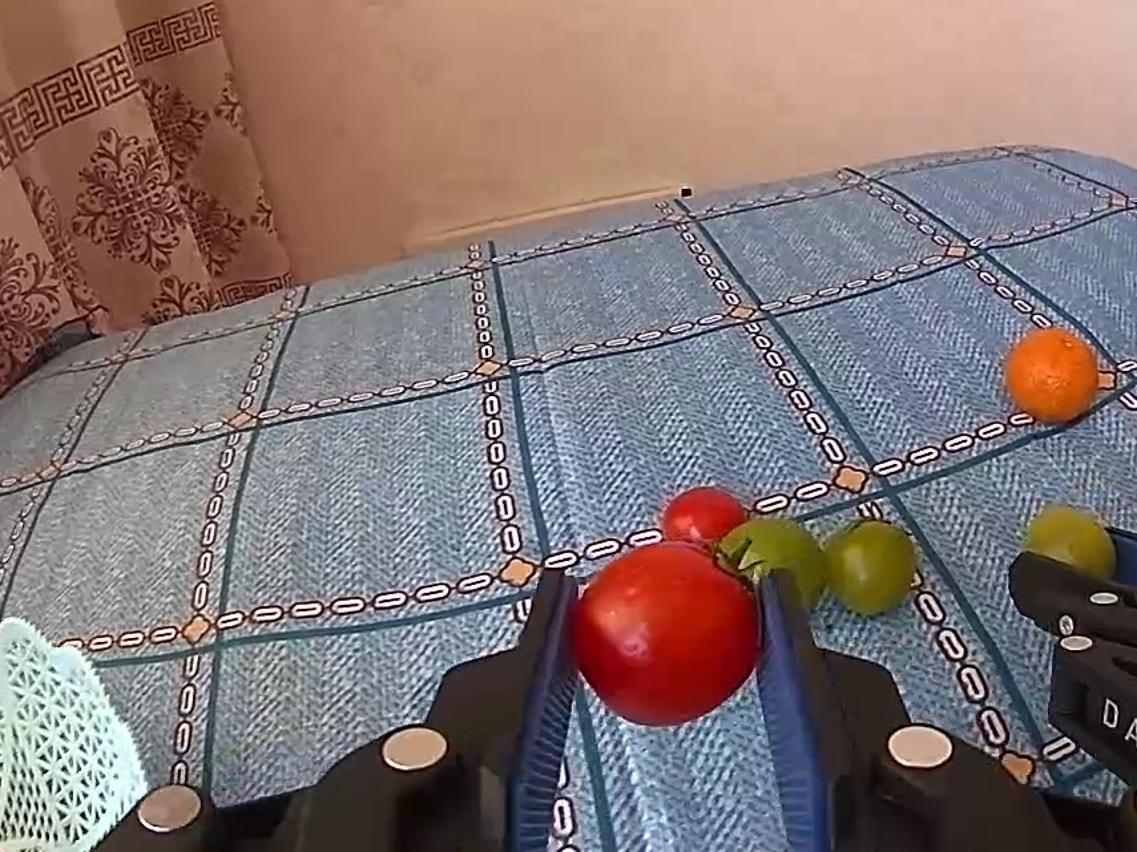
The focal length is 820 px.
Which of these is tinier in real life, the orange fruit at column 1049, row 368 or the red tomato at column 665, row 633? The red tomato
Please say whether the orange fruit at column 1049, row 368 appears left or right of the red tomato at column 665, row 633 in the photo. Right
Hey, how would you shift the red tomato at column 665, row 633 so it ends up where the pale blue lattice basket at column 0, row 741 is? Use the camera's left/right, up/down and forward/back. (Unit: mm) Left by 227 mm / down by 88 mm / forward by 87 mm
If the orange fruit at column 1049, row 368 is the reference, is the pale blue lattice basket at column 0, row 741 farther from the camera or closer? Closer
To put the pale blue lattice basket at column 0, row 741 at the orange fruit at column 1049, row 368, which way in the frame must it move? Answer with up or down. Up
